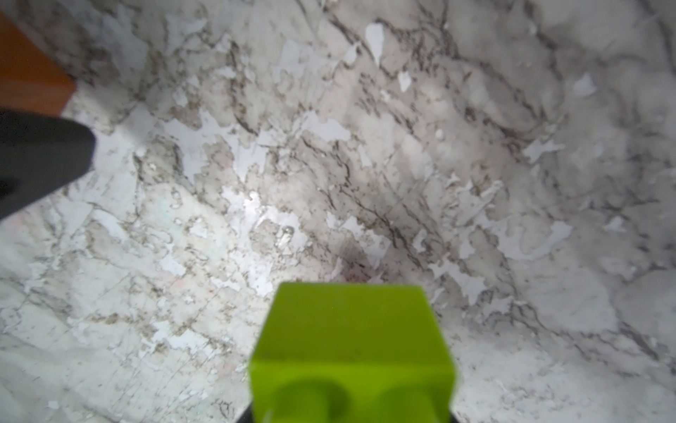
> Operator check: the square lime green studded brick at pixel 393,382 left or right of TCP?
right
